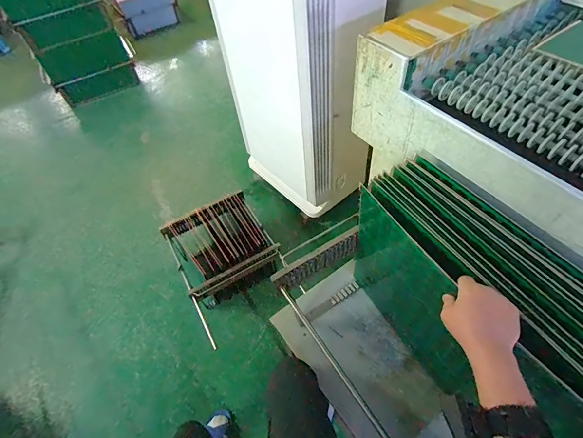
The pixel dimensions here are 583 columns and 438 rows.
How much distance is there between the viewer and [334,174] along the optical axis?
1.75 meters

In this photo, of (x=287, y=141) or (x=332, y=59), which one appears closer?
(x=332, y=59)

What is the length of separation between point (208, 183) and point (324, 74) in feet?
4.12

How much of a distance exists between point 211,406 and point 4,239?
1.87 m

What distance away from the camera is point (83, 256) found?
6.368 ft

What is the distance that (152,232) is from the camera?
192.2cm

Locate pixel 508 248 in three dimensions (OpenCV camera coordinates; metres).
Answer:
(0.393, 0.053, 0.600)

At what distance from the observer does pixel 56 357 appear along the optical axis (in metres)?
1.54

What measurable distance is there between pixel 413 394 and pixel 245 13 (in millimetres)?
1575

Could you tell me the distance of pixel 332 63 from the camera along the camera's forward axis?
3.888ft

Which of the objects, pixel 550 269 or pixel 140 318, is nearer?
pixel 550 269

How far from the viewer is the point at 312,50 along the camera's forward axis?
1.11 m

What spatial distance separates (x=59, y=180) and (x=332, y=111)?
7.053 feet

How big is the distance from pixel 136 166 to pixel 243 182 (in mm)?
806

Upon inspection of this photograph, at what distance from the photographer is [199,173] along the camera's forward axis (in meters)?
2.26

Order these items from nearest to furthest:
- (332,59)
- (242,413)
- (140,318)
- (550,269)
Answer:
(550,269)
(332,59)
(242,413)
(140,318)

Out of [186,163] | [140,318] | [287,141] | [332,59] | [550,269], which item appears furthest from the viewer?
[186,163]

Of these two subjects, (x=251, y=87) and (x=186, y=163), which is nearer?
(x=251, y=87)

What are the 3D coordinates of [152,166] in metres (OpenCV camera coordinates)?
(-0.958, -0.362, 2.346)

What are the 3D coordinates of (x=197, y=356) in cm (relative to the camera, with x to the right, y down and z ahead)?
(-40.6, 59.5, 147.1)

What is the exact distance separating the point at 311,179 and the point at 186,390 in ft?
3.45

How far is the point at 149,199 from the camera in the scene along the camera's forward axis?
2114 mm

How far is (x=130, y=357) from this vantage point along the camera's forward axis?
4.946 feet
